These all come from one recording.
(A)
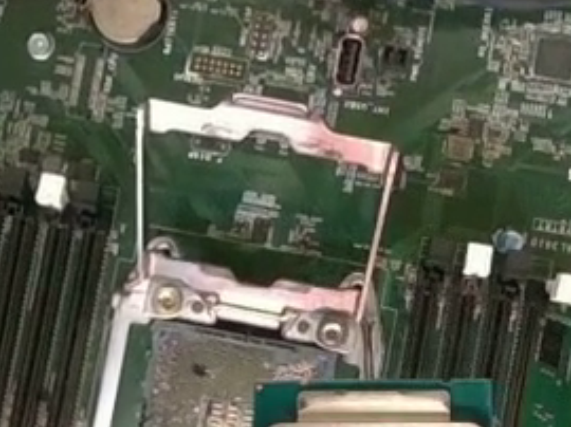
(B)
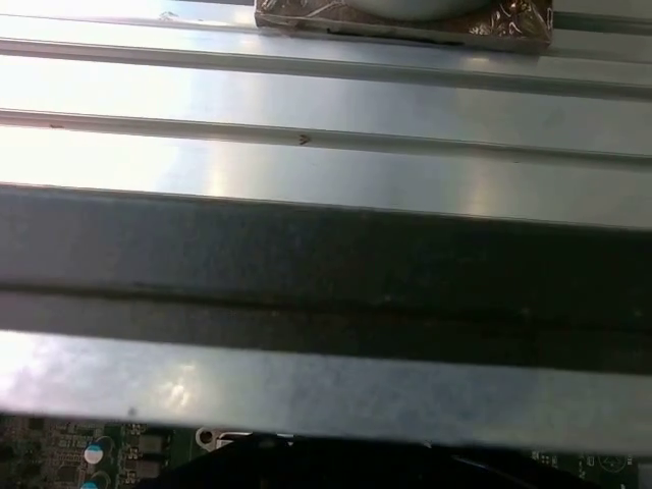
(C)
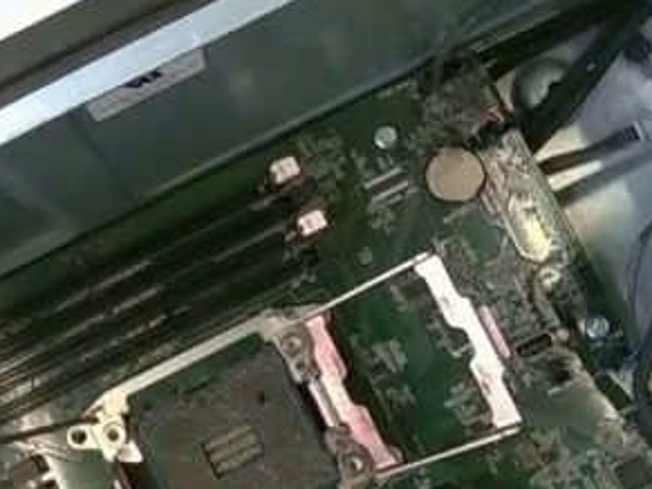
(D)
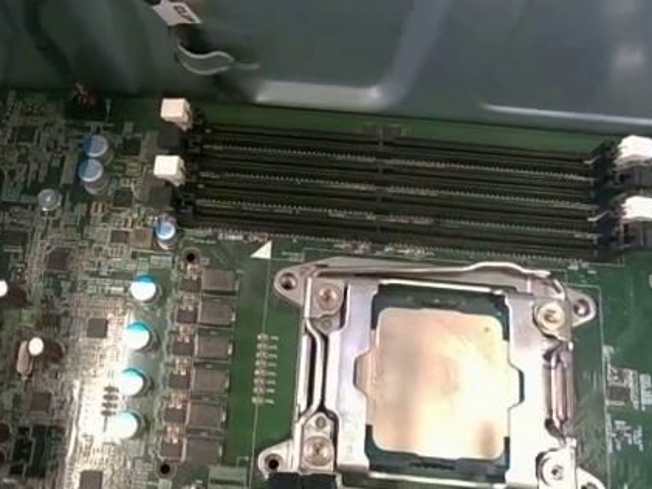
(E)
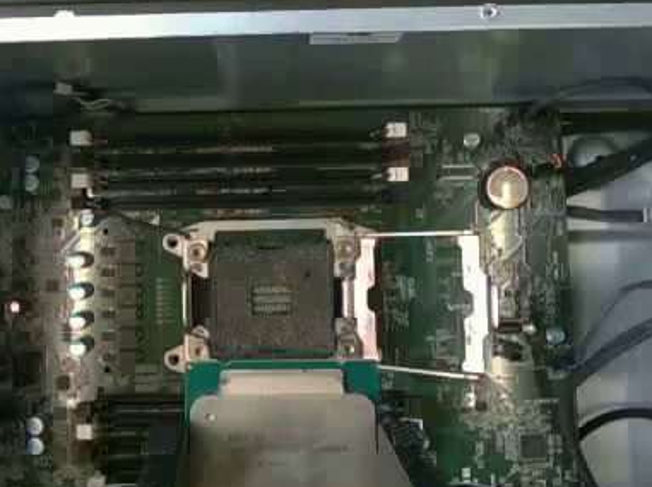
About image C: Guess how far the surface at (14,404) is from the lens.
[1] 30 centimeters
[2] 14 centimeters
[1] 30 centimeters

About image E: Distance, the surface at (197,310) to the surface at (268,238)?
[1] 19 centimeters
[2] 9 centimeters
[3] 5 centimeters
[3] 5 centimeters

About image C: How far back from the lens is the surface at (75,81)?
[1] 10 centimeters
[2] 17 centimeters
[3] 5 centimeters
[2] 17 centimeters

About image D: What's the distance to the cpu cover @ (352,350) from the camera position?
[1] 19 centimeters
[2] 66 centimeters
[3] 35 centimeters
[1] 19 centimeters

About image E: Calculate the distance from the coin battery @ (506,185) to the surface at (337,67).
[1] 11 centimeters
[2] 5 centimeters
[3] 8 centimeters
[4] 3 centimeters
[1] 11 centimeters

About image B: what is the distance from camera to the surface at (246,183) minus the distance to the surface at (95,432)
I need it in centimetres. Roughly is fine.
4 centimeters.

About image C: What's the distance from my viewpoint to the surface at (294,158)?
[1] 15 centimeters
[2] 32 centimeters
[2] 32 centimeters

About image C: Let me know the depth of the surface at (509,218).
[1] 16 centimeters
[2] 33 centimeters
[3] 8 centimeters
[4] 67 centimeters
[2] 33 centimeters

